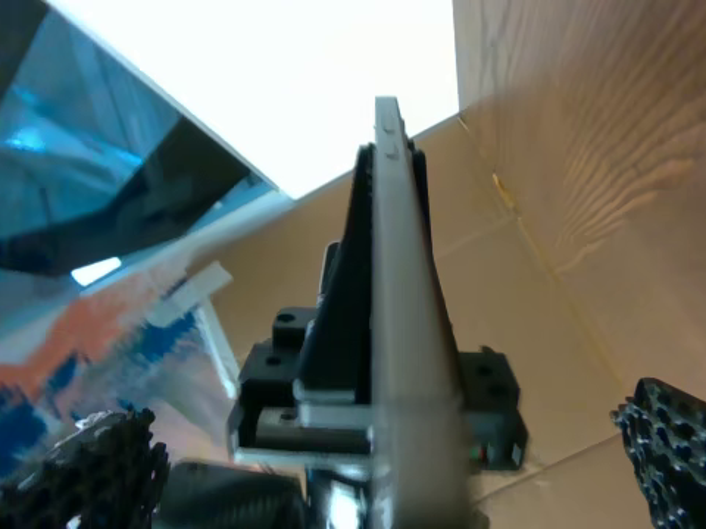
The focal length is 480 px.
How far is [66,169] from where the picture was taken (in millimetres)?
660

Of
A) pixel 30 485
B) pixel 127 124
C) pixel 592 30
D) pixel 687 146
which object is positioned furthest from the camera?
pixel 127 124

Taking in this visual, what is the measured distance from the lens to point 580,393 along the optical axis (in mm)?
742

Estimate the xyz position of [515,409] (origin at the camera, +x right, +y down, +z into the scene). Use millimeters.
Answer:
(53, 47, 152)

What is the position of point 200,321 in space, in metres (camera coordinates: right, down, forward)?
(-0.274, 0.102, 0.872)

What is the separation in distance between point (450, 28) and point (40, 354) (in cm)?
93.1

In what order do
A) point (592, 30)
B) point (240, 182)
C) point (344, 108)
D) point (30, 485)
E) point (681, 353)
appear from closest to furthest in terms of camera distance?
1. point (30, 485)
2. point (592, 30)
3. point (681, 353)
4. point (344, 108)
5. point (240, 182)

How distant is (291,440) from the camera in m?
0.16

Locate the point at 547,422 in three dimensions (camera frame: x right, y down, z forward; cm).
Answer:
(31.1, 25.2, 74.7)

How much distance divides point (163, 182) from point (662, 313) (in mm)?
689

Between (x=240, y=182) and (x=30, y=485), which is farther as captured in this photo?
(x=240, y=182)

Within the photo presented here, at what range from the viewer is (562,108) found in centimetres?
43.5

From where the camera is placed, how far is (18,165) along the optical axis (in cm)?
61.7

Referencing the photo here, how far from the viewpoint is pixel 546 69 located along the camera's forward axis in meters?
0.43

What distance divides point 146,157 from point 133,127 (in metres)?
0.07

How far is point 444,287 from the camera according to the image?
81.4cm

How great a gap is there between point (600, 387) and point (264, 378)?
0.72 meters

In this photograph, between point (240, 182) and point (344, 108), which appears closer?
point (344, 108)

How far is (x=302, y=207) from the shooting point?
86.2 centimetres

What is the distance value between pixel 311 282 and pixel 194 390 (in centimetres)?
28.0

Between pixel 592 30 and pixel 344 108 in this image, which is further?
pixel 344 108

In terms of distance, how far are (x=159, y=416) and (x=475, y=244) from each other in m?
0.63

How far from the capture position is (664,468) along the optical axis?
0.08 meters
